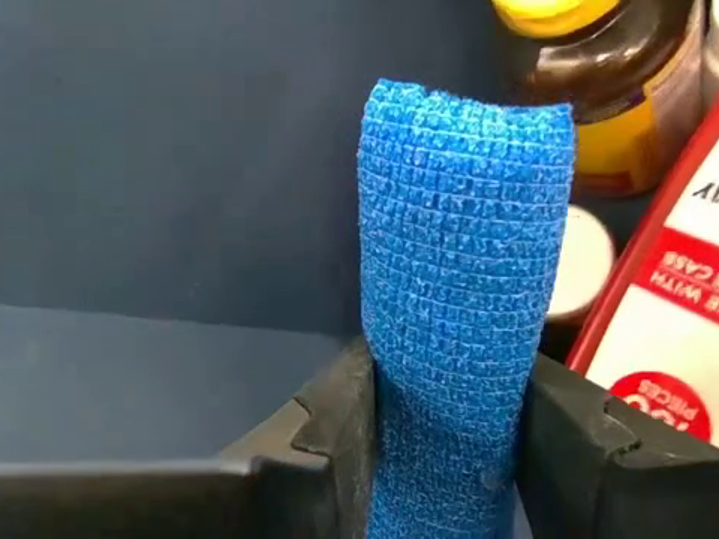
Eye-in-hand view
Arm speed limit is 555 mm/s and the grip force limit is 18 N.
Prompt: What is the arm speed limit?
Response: The arm speed limit is 555 mm/s.

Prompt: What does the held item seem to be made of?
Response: Crinkled, stretchy woven fabric

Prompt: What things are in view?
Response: A held textured item, a capped bottle, a round white-topped item, and a box with printed text are in view.

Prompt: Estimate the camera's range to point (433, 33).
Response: 189mm

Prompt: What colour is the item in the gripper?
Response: The item in the gripper is bright blue.

